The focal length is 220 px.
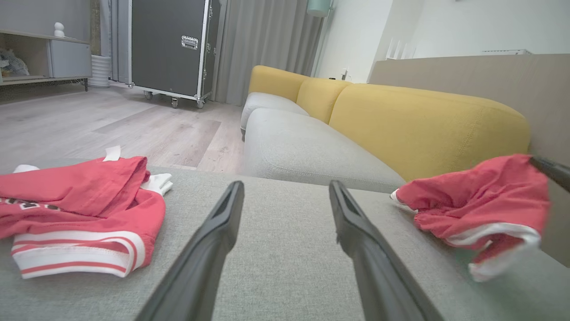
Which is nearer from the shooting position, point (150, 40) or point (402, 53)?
point (402, 53)

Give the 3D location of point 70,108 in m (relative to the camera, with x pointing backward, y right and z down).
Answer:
(-1.652, -1.707, -0.493)

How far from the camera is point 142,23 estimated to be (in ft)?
6.652

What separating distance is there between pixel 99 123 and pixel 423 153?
1993 millimetres

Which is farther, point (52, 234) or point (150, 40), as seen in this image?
point (150, 40)

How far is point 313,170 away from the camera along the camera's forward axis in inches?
26.68

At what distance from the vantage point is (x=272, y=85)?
8.890 ft

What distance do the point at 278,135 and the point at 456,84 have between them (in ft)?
3.106

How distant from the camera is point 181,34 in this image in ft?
6.977

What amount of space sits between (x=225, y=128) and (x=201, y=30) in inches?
40.33

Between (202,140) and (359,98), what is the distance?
3.811 feet

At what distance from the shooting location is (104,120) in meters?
1.580

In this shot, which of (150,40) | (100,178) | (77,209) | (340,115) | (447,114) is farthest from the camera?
(150,40)

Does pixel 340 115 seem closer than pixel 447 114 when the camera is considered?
No

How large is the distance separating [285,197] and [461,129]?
672 millimetres

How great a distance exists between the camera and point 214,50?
2.877 meters

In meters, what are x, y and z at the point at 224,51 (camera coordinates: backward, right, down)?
(-3.208, -0.903, -1.779)

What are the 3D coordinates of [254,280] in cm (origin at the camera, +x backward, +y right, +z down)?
(-21.8, -3.0, 11.0)

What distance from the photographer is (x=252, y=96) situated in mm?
2252

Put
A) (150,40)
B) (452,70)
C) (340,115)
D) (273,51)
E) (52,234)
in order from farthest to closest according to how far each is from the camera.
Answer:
(273,51), (150,40), (340,115), (452,70), (52,234)

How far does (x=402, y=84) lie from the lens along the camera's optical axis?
1.444 m

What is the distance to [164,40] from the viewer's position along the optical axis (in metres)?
2.121

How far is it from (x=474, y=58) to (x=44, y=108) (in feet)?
8.978
